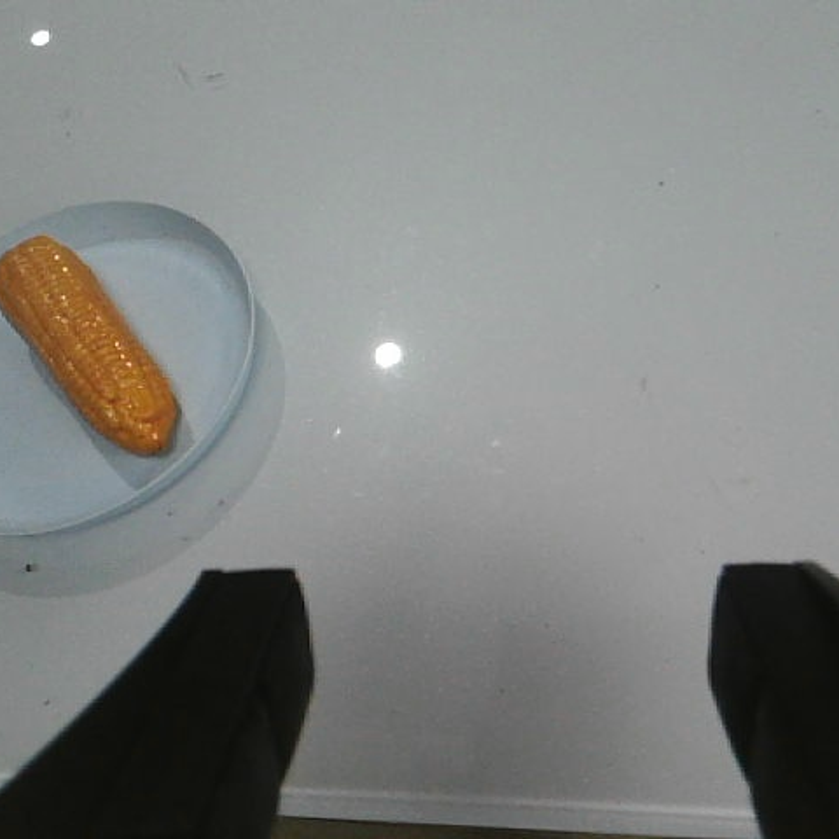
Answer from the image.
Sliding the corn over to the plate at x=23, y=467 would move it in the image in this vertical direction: down.
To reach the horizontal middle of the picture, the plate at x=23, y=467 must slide right.
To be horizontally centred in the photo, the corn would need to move right.
